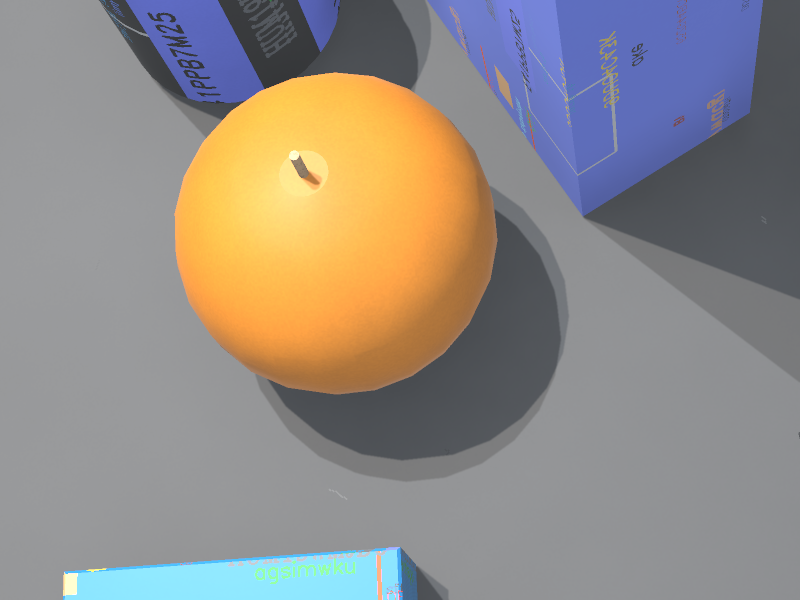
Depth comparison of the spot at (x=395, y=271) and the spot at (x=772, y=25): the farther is the spot at (x=772, y=25).
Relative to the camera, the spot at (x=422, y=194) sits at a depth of 364 mm.
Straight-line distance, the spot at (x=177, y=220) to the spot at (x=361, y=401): 76 mm.
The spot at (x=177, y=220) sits 387 mm from the camera.
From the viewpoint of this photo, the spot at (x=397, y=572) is 377 mm away.
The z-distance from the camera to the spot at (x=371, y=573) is 378 mm.
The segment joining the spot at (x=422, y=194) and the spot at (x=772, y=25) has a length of 139 mm.
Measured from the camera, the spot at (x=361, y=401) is 422 mm away.
